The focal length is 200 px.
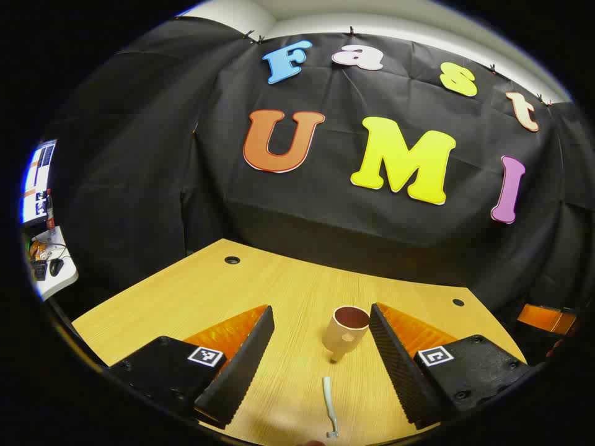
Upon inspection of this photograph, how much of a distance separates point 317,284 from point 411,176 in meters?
0.466

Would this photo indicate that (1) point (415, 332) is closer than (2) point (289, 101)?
Yes

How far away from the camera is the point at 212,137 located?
633mm

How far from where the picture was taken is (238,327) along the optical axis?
0.338 ft

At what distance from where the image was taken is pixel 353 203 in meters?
0.585

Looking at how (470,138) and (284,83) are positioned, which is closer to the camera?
(470,138)

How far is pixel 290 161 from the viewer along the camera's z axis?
24.14 inches

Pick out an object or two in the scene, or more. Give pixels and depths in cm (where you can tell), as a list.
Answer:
- beige cup (346, 332): 23.3 cm
- pale toothbrush (330, 406)
- wooden desktop (228, 291): 39.7 cm

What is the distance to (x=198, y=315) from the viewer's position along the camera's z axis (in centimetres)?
29.7

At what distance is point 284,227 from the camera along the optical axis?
25.98 inches

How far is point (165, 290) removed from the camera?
33.2cm

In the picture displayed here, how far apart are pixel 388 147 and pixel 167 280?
2.428 feet

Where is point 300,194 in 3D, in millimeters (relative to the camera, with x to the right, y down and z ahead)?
(10, -104, 620)

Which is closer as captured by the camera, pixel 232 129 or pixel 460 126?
pixel 460 126

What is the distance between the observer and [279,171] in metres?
0.627

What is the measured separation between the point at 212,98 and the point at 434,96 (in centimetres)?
84.5

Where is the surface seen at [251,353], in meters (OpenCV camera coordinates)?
(-0.029, 0.082, 0.086)

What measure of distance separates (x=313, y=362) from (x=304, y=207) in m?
0.494
